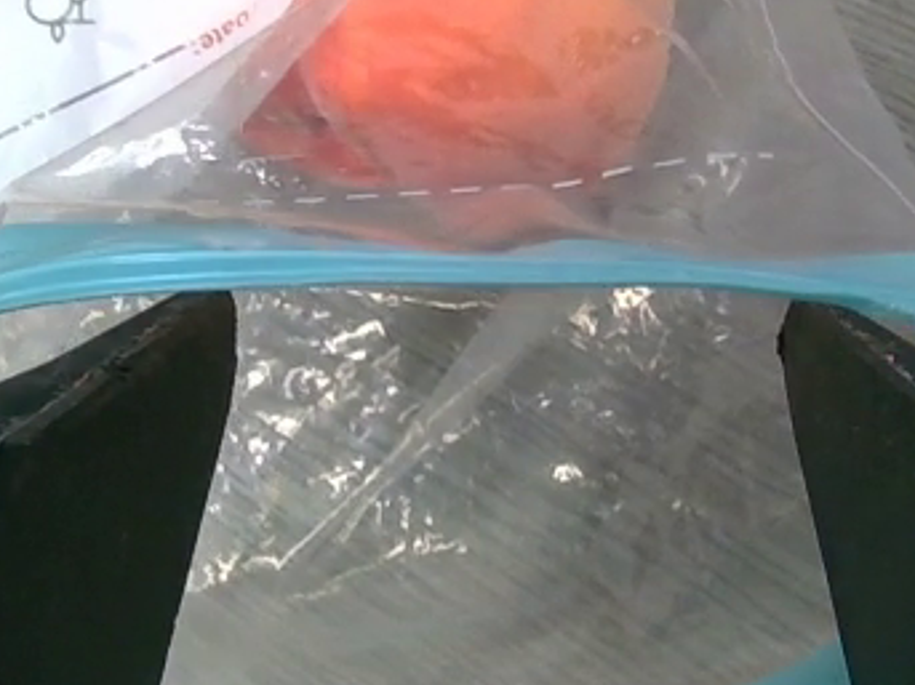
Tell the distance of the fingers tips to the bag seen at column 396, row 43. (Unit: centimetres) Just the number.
4.2

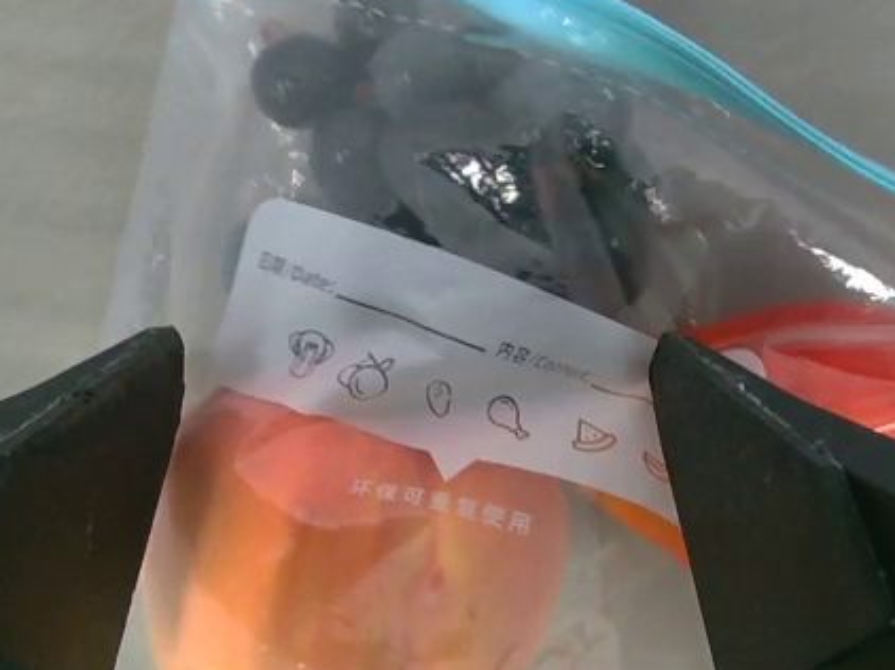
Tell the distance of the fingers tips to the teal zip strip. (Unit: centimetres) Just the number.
7.5

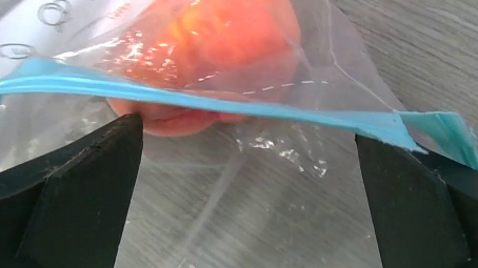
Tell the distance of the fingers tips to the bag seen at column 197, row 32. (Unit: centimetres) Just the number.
3.9

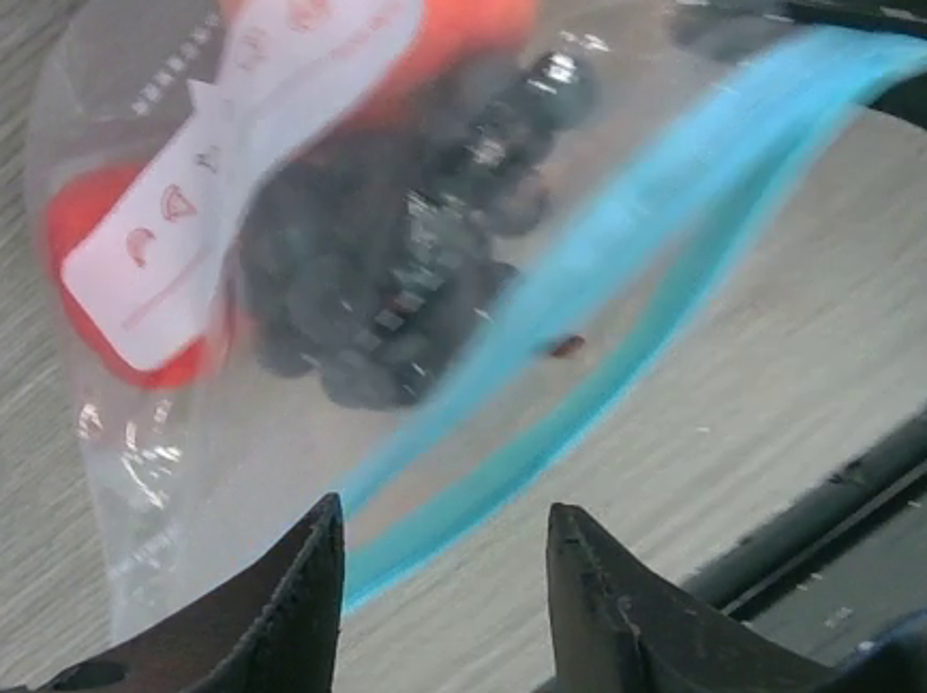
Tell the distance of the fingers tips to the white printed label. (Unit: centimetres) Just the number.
10.2

